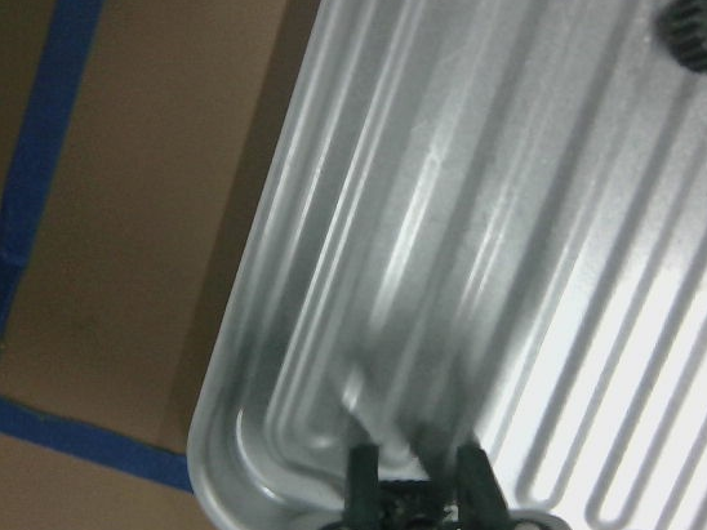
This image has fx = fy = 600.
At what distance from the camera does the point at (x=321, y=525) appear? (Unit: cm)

15.4 cm

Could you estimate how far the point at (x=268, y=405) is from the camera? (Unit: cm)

15.0 cm

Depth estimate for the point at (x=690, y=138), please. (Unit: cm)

13.7 cm

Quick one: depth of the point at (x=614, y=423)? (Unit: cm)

14.9 cm

